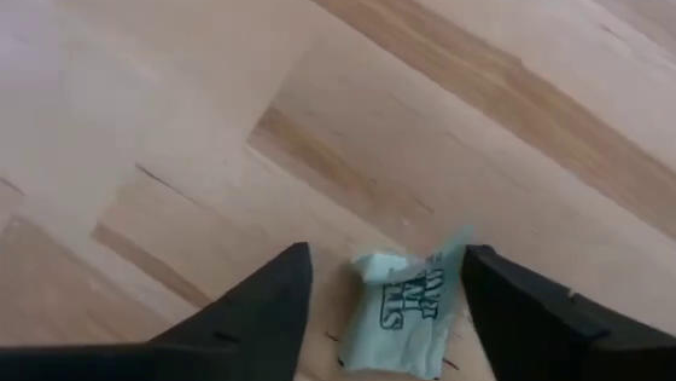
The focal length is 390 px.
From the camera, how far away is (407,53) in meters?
0.10

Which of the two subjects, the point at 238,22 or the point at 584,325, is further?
the point at 238,22

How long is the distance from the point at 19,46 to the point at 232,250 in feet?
0.26

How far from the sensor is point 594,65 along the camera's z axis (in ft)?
0.30

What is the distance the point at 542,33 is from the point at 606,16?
0.053 feet

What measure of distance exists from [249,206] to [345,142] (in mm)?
29

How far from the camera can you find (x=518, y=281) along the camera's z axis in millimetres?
78

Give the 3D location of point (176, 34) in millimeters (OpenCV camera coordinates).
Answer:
(-41, -40, 101)

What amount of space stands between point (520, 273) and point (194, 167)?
82 mm

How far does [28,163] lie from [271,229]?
0.220 feet

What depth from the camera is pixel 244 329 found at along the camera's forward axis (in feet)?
0.20

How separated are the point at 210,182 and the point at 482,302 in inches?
2.85

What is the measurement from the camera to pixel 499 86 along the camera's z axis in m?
0.09

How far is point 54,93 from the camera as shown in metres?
0.10

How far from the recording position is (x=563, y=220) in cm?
9.2

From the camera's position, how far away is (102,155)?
0.338 ft

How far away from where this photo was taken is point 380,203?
9.6cm

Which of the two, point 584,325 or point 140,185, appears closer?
point 584,325

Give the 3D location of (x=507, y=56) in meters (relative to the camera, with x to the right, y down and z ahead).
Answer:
(0.041, -0.033, 0.093)

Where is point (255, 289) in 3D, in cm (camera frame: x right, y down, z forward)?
(-1.6, 2.0, 7.8)
